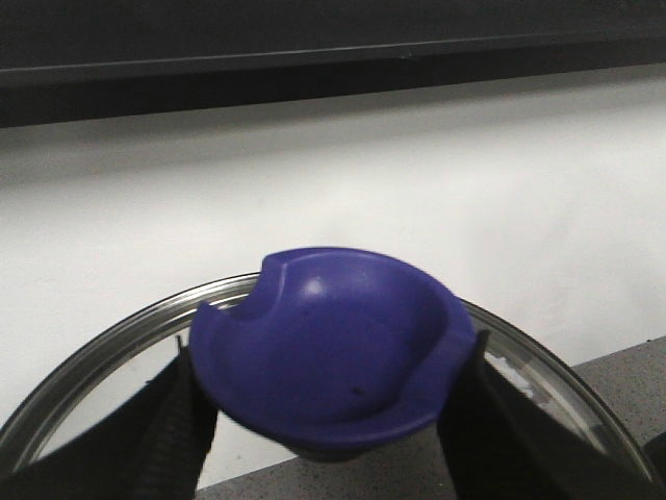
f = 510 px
Prompt: Camera distance of the surface at (x=604, y=322)?
(A) 50.6cm (B) 27.4cm
Response: A

Prompt: Camera distance of the surface at (x=350, y=452)?
(A) 5.3cm (B) 15.9cm (C) 3.1cm (D) 9.2cm
Response: D

Prompt: Camera distance of the surface at (x=269, y=281)?
(A) 13.1cm (B) 9.3cm
Response: A

Prompt: Camera distance of the surface at (x=67, y=309)?
(A) 30.3cm (B) 60.6cm (C) 121.1cm (D) 15.2cm
Response: A

Prompt: Camera distance of the surface at (x=179, y=399)?
(A) 10.0cm (B) 6.0cm (C) 3.6cm
Response: A

Prompt: Camera distance of the surface at (x=95, y=322)?
(A) 31.3cm (B) 15.4cm (C) 63.4cm
Response: A

Prompt: Length of the straight line joining the surface at (x=156, y=284) and the surface at (x=269, y=281)?
(A) 14.1cm (B) 21.0cm (C) 31.1cm (D) 46.2cm
Response: B

Prompt: Estimate the camera's range to the surface at (x=156, y=284).
(A) 17.6cm (B) 31.8cm (C) 57.5cm
Response: B

